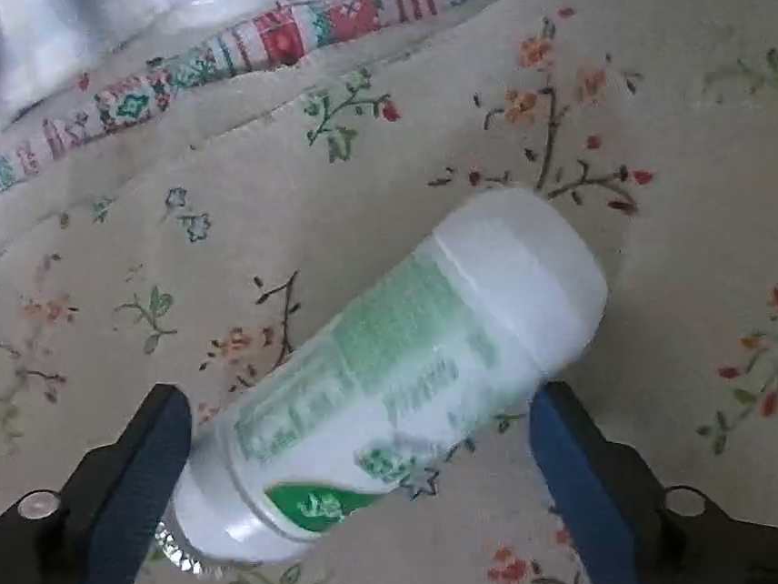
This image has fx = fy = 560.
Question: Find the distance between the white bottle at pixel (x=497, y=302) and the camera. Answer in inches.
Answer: about 3.8 in

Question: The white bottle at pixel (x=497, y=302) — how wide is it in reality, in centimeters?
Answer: about 3.4 cm

